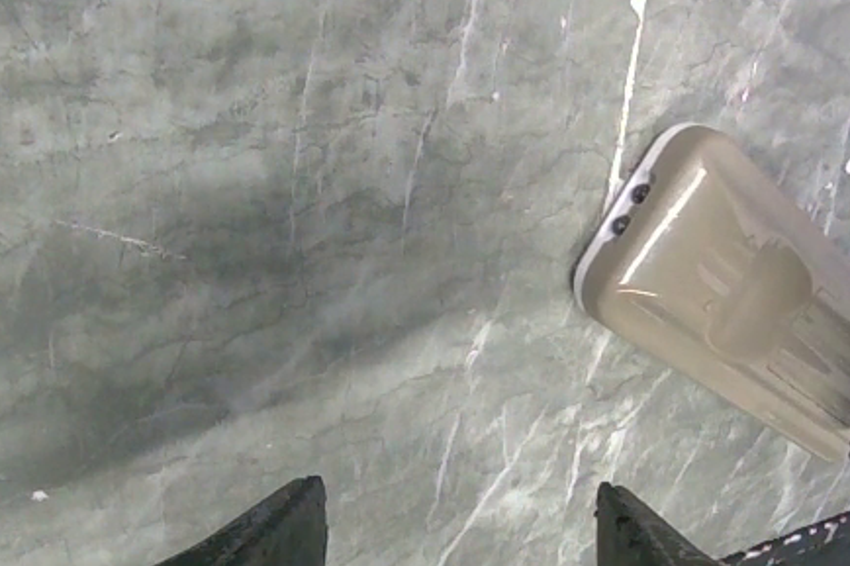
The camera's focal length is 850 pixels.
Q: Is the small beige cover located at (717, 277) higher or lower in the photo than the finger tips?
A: higher
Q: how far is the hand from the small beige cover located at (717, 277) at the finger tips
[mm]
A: 86
